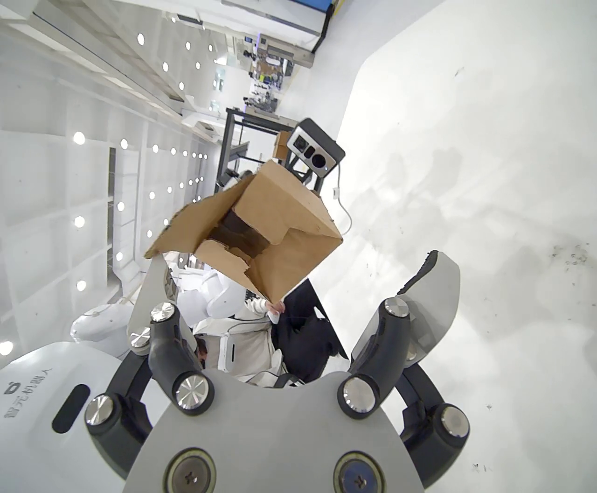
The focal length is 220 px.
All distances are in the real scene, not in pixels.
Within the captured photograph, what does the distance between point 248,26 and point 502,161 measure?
4.734 meters

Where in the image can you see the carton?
(285, 224)

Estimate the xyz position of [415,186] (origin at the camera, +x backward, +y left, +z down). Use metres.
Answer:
(-0.316, -0.195, -0.082)

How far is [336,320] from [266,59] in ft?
16.230

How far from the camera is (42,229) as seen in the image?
9.950 ft

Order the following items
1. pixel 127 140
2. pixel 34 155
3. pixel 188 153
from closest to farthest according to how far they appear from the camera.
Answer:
pixel 34 155, pixel 127 140, pixel 188 153

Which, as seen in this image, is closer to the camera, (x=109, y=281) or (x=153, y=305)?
(x=153, y=305)

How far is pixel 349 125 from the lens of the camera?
0.593m

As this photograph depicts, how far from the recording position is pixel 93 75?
10.647ft

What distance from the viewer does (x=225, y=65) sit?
500.7 centimetres

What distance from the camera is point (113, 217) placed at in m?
4.271

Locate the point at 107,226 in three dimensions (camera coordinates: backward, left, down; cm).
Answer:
(-411.5, 325.4, -29.9)

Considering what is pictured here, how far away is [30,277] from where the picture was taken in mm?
2954

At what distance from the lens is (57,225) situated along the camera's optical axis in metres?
3.225

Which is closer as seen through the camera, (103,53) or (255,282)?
(255,282)

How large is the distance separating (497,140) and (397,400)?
32.5cm

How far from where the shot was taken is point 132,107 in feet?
13.641

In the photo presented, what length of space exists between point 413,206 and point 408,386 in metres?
0.298
